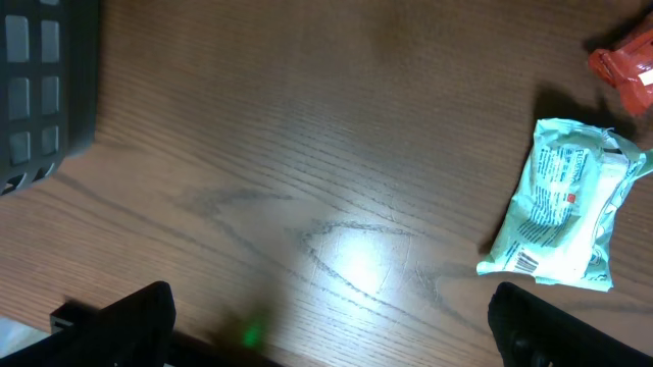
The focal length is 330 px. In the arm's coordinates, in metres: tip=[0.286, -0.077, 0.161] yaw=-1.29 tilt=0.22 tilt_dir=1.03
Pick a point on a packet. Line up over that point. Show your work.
Packet: pixel (586, 163)
Going straight down, the gripper lands at: (361, 163)
Error right in the picture ≈ 0.135 m
Error up in the picture ≈ 0.017 m
Picture right, in the arm's axes = (cos(yaw), sin(yaw)) = (cos(-1.29), sin(-1.29)) = (0.277, -0.961)
Picture up, in the arm's axes = (-sin(yaw), cos(yaw)) = (0.961, 0.277)
Move = error right × picture right + error up × picture up = 0.135 × (0.277, -0.961) + 0.017 × (0.961, 0.277) = (0.054, -0.125) m
New position = tip + move = (0.286, -0.077) + (0.054, -0.125) = (0.340, -0.202) m
Length of the move = √(0.054² + (-0.125)²) = 0.136 m
Lined up to begin with (within 0.02 m)? 0.136 ≥ 0.02, so no
